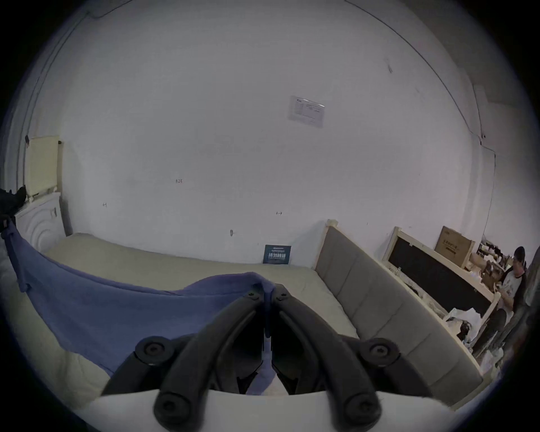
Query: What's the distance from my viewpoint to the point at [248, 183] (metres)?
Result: Looks like 0.86 meters.
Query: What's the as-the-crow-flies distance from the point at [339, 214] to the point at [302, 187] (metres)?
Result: About 0.33 meters apart.
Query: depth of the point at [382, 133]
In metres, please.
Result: Its depth is about 0.86 meters.
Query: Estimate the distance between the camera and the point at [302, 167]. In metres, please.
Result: It's about 0.87 meters away.
